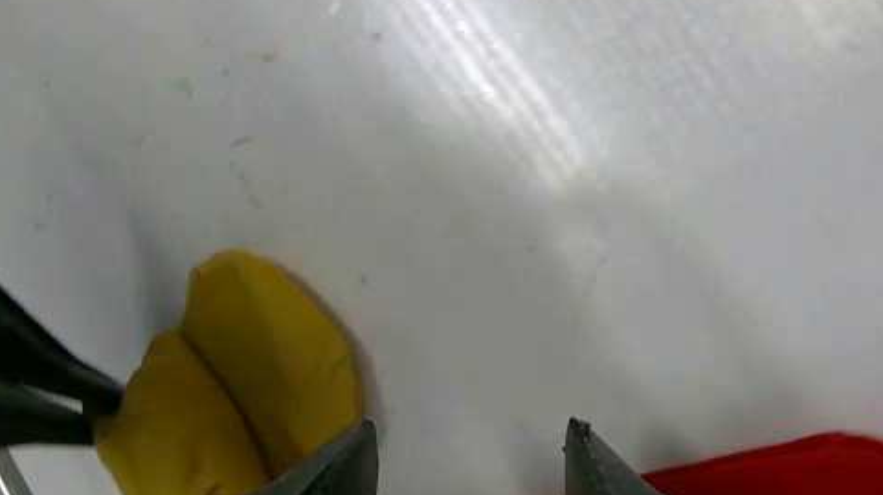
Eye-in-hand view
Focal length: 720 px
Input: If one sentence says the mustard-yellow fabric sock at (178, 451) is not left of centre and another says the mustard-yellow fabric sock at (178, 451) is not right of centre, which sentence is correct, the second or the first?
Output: The second
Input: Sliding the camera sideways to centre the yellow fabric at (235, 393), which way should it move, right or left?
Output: Left
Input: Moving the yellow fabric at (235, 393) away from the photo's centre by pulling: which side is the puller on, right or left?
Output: Left
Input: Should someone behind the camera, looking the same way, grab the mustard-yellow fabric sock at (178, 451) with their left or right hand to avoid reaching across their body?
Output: Left
